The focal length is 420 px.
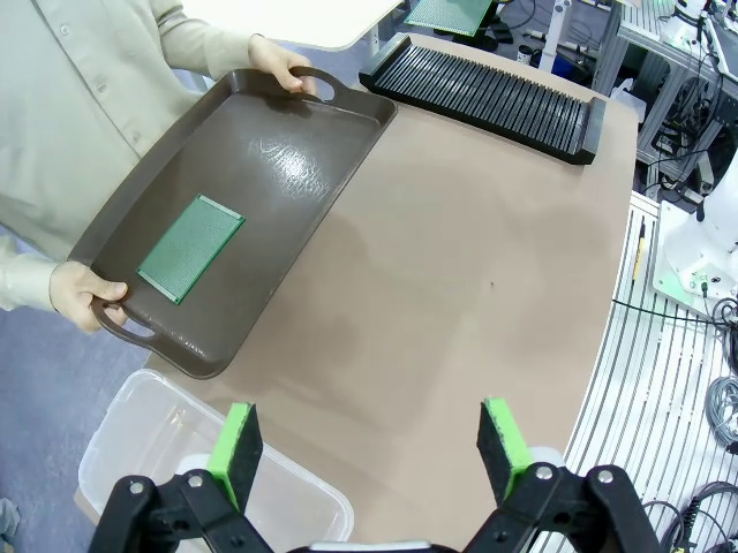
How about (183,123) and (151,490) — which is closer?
(151,490)

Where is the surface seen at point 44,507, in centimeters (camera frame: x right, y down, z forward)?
(-136.4, 94.6, 117.6)

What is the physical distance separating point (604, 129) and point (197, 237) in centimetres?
77.4

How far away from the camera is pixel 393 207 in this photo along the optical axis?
653 millimetres

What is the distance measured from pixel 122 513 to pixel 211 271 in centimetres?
42.7

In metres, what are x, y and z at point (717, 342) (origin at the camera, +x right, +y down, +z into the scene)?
(0.727, 0.125, 0.644)

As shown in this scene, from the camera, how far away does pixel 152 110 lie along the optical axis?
55.3 centimetres

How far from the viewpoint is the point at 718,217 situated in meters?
0.557

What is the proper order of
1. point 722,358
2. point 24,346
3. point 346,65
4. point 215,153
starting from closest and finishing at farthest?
point 215,153, point 722,358, point 24,346, point 346,65

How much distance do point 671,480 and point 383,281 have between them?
63.8 cm

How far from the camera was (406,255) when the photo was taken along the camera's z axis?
0.615 meters

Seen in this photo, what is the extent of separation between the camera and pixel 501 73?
2.529 ft

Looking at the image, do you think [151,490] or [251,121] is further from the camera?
[251,121]

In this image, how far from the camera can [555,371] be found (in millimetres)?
526

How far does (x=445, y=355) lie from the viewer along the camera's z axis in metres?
0.547

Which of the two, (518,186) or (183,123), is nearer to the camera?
(183,123)

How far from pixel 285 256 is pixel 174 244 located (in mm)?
155

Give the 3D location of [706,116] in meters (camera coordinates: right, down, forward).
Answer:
(1.619, -0.796, 1.408)

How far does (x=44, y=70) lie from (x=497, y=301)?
0.706m

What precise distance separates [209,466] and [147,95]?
24.69 inches

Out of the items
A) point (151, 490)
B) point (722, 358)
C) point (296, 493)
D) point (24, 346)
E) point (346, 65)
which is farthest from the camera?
point (346, 65)

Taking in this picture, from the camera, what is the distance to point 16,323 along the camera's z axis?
5.127 feet

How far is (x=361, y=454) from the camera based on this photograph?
496 millimetres
